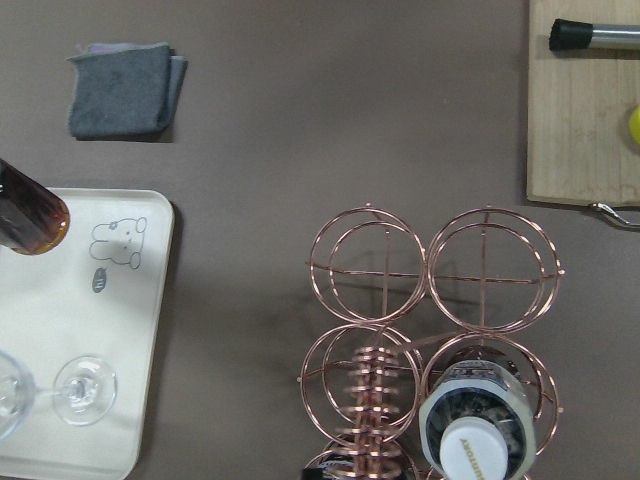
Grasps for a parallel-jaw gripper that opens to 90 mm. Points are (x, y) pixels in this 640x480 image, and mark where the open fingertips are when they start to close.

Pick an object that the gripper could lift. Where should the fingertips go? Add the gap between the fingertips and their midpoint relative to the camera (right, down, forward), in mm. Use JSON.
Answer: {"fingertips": [[505, 390], [574, 369]], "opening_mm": 65, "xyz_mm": [196, 123, 415]}

